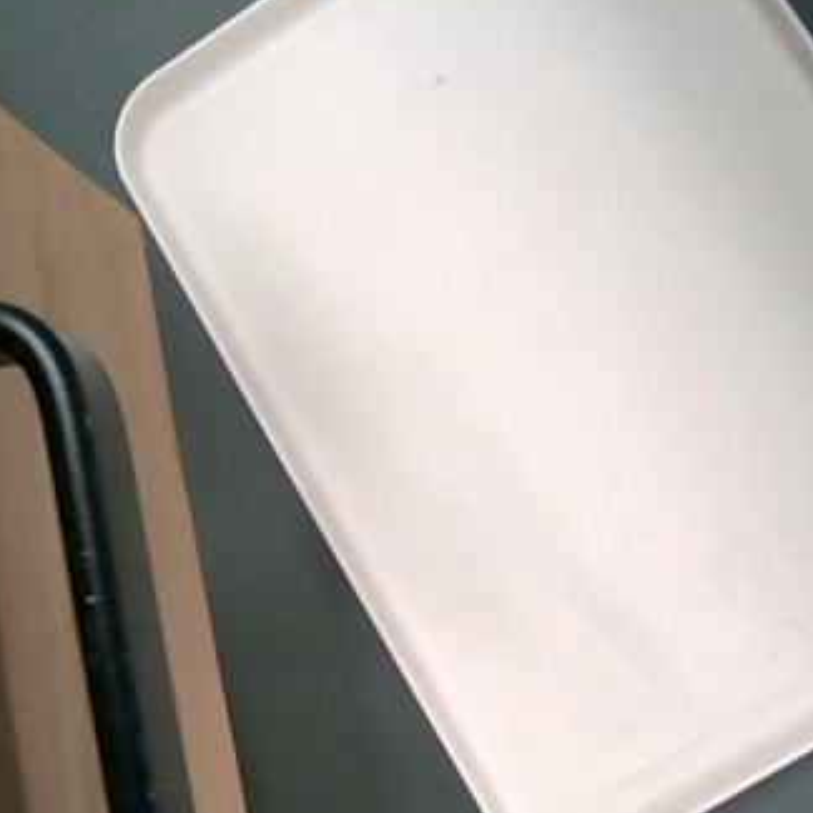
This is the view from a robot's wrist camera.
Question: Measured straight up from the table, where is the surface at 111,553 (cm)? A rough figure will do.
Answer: 27 cm

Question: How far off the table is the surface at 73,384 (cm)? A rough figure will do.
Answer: 26 cm

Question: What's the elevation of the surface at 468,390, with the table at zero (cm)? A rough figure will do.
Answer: 0 cm

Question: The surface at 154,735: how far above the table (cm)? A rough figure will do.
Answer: 27 cm

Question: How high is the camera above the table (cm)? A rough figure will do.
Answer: 39 cm

